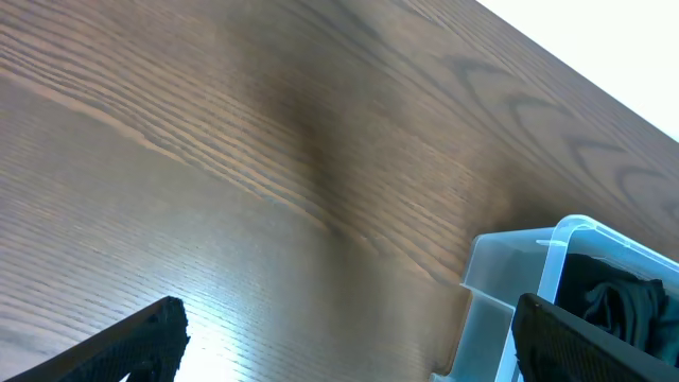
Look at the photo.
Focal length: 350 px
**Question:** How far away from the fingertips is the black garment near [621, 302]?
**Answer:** about 29.5 centimetres

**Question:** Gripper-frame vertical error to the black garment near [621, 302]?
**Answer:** 13.0 centimetres down

